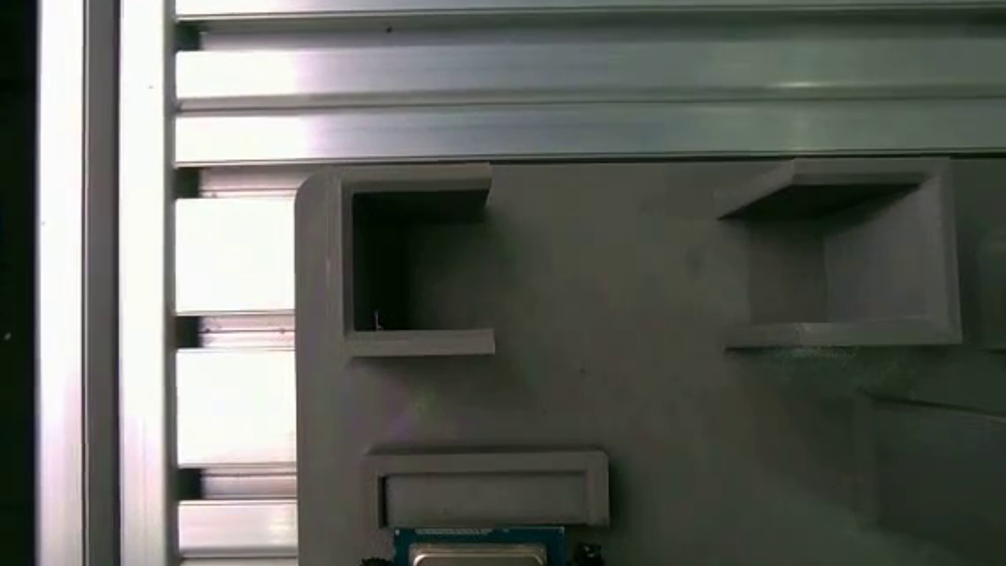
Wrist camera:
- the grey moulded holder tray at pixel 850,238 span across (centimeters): 5
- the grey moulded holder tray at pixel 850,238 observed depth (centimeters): 16
